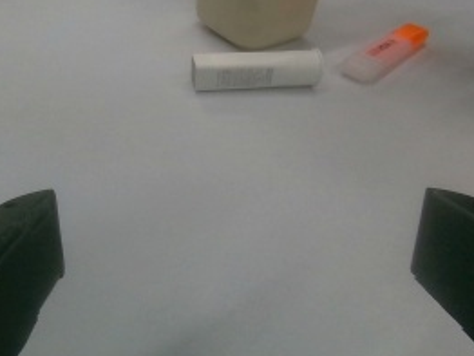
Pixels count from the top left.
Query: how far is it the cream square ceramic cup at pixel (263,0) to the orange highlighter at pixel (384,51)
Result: About 104 millimeters apart.
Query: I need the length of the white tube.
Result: I'd say 89 millimeters.
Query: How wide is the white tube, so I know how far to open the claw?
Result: About 24 millimeters across.
